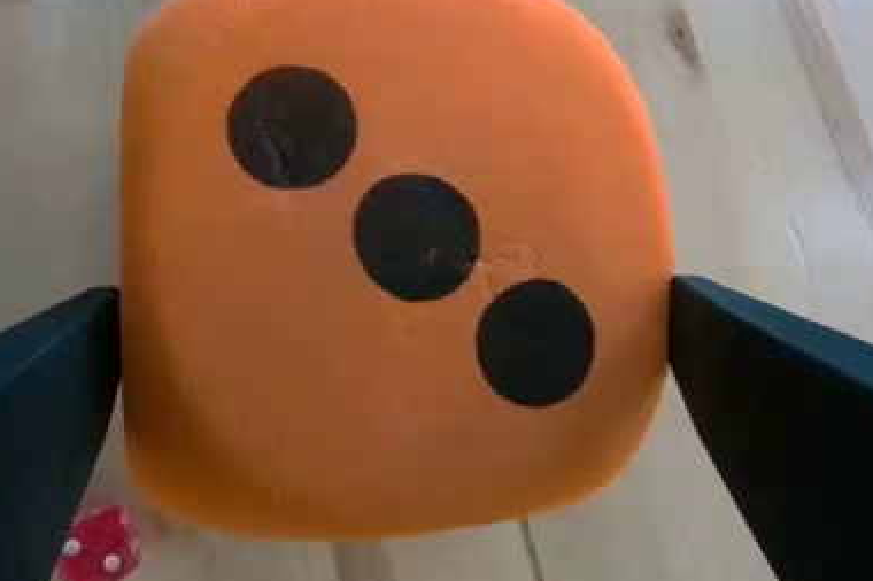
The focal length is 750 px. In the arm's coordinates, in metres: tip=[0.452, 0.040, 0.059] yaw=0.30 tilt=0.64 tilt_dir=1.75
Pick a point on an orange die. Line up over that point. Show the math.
Orange die: at (391, 249)
Spot straight below the gripper: (413, 323)
Error right in the image ≈ -0.005 m
Error up in the image ≈ 0.009 m
Image right, in the arm's axes = (cos(yaw), sin(yaw)) = (cos(0.30), sin(0.30)) = (0.955, 0.296)
Image up, in the arm's axes = (-sin(yaw), cos(yaw)) = (-0.296, 0.955)
Move = error right × image right + error up × image up = -0.005 × (0.955, 0.296) + 0.009 × (-0.296, 0.955) = (-0.007, 0.007) m
Goal = tip + move = (0.452, 0.040) + (-0.007, 0.007) = (0.445, 0.047) m
Length of the move = √((-0.007)² + 0.007²) = 0.010 m
Lined up already (within 0.02 m)? 0.010 < 0.02, so yes
